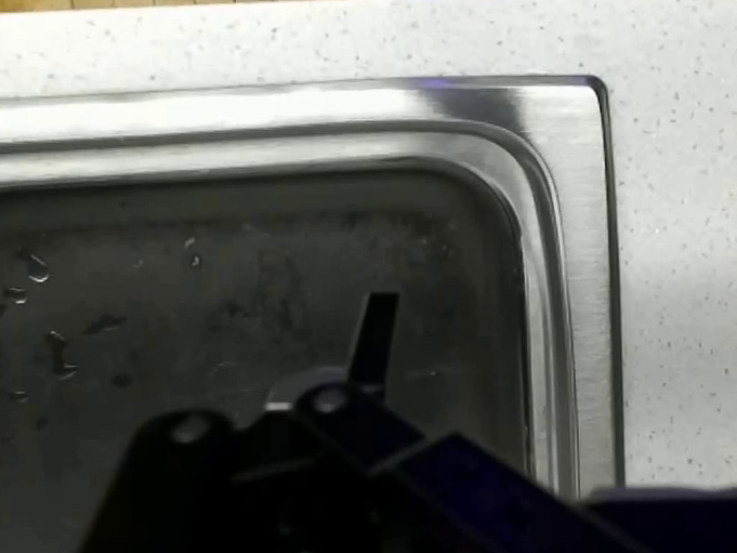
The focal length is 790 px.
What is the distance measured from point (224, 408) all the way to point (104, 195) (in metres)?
0.16

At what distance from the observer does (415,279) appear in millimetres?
535

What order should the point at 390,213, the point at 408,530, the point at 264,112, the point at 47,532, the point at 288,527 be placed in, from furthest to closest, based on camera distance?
1. the point at 47,532
2. the point at 390,213
3. the point at 264,112
4. the point at 288,527
5. the point at 408,530

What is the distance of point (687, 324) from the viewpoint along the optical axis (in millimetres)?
408

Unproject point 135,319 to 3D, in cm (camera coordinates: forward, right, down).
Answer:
(54.9, -15.2, 2.8)

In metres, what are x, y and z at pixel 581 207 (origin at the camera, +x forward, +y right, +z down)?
(0.392, 0.109, -0.035)

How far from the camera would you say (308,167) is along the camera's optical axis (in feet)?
1.32

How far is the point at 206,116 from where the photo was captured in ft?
1.28

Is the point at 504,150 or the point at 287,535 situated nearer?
the point at 287,535

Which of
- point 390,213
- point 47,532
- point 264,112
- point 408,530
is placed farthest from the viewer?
point 47,532

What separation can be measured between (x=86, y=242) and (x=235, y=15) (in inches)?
8.57

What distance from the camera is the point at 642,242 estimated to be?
399mm

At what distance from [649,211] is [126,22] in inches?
10.82

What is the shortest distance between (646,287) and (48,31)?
12.65 inches

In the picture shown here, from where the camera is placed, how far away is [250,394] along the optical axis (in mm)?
561

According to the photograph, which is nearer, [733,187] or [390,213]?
[733,187]

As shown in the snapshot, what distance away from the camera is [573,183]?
15.32 inches

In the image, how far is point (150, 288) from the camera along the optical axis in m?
0.54

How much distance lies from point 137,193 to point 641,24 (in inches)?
12.70

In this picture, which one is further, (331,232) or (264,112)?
(331,232)

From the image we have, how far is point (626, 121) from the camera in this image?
386 mm

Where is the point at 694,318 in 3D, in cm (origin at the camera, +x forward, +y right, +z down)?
(40.7, 17.4, 2.3)

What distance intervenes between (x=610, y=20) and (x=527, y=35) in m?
0.04
